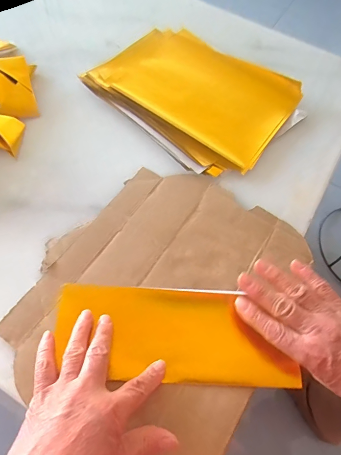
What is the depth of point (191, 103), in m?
0.506
